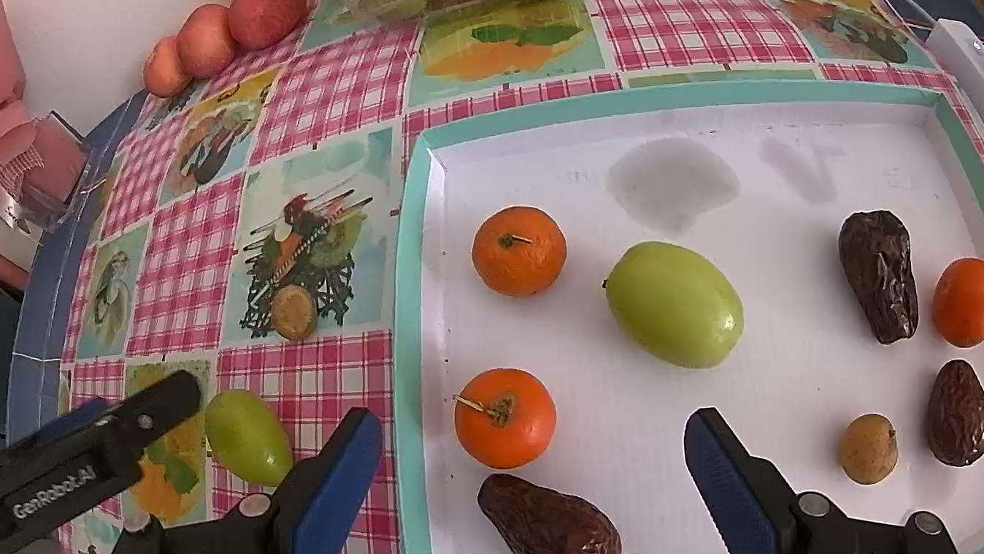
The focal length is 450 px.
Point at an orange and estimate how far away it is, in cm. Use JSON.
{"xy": [505, 413], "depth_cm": 14.4}
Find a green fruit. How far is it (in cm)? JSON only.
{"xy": [671, 301], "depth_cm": 14.3}
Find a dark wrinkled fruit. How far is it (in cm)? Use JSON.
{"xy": [558, 535], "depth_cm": 13.0}
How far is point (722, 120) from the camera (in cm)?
19.3
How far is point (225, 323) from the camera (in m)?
0.222
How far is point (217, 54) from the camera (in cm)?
31.4
